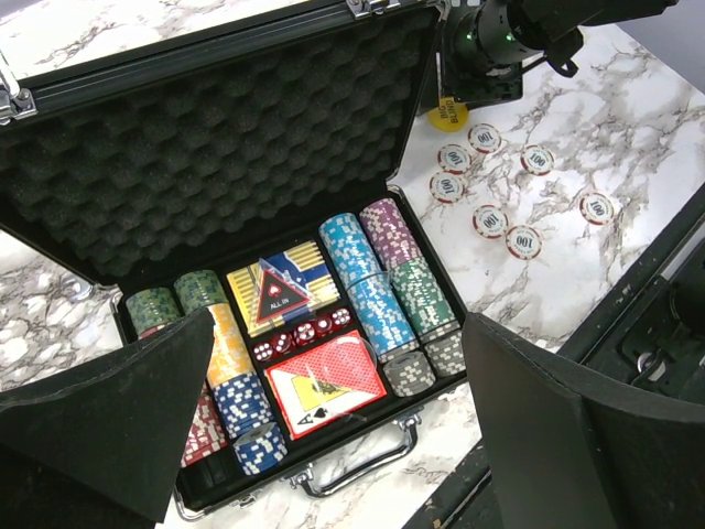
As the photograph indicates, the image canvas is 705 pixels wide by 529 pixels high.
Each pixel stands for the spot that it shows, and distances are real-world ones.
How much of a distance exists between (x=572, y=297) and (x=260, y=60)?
15.39 inches

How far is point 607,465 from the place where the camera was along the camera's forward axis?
6.3 cm

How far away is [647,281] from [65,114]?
54.7 centimetres

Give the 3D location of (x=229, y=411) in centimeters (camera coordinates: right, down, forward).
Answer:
(-10.4, 11.7, 35.5)

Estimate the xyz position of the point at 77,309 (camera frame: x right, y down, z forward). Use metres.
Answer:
(-0.268, 0.038, 0.413)

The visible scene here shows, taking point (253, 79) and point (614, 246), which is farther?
point (614, 246)

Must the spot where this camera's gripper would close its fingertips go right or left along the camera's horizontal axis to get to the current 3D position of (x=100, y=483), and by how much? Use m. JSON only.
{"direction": "left", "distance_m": 0.043}

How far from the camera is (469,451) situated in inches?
16.02

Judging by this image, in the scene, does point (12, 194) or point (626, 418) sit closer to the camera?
point (626, 418)

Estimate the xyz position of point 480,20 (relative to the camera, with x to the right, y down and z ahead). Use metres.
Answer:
(0.101, -0.201, 0.345)

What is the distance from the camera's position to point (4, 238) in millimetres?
426

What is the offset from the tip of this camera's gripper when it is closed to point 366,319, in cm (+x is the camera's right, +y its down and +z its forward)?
(1.6, 2.6, 24.5)

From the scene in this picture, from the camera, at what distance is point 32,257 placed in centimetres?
42.3

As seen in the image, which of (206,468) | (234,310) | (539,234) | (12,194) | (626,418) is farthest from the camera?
(539,234)

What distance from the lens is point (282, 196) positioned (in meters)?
0.395

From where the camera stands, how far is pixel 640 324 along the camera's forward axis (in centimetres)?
45.3

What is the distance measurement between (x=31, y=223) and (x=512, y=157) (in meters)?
0.472

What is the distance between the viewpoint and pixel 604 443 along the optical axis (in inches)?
2.51

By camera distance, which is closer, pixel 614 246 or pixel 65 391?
pixel 65 391

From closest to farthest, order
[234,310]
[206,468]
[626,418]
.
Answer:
[626,418]
[206,468]
[234,310]

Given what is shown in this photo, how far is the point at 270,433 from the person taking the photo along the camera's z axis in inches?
13.99

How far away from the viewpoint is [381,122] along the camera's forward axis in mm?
358

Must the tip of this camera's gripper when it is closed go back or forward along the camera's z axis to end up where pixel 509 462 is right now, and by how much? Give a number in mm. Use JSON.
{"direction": "back", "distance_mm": 46}

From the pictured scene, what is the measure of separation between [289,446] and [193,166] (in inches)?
9.41

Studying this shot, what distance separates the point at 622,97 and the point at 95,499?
2.198 feet

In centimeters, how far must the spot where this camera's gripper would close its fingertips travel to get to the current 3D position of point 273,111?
19.6

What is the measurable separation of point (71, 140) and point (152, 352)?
195 mm
